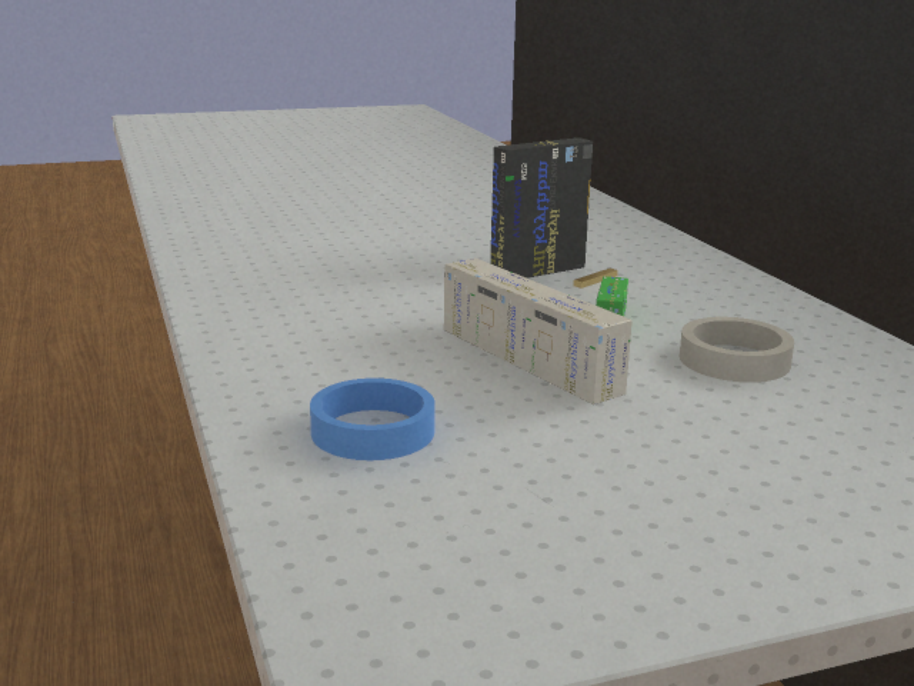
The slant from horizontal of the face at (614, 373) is 90°.
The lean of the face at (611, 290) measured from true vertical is 90°.
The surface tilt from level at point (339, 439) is 90°.
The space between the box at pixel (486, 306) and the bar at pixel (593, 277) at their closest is 16 cm.
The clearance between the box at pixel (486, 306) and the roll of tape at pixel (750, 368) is 9 cm.
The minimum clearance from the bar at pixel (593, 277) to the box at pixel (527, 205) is 3 cm.
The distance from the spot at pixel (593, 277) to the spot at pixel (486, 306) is 24 cm.
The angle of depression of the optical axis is 21°.
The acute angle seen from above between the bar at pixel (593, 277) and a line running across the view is 45°.
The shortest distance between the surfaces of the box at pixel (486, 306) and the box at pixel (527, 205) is 13 cm.
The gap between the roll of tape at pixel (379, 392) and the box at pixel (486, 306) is 12 cm.
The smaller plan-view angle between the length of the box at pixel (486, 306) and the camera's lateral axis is 53°.
